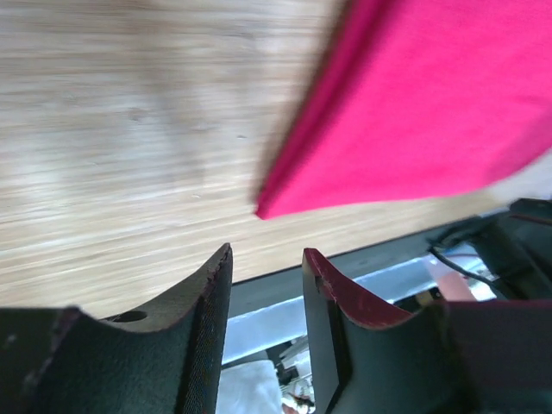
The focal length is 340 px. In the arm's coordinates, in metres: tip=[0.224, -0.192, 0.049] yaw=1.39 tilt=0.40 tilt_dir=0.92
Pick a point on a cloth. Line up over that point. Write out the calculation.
Cloth: at (429, 101)
Spot straight below the gripper: (239, 177)
Gap right in the image ≈ 0.091 m
Gap up in the image ≈ 0.029 m
Image right, in the arm's axes = (cos(yaw), sin(yaw)) = (cos(1.39), sin(1.39)) = (0.180, 0.984)
Image up, in the arm's axes = (-sin(yaw), cos(yaw)) = (-0.984, 0.180)
Move = gap right × image right + gap up × image up = 0.091 × (0.180, 0.984) + 0.029 × (-0.984, 0.180) = (-0.012, 0.095) m
Goal = tip + move = (0.224, -0.192) + (-0.012, 0.095) = (0.212, -0.097) m
Length of the move = √((-0.012)² + 0.095²) = 0.096 m
Lined up already (within 0.02 m)? 0.096 ≥ 0.02, so no
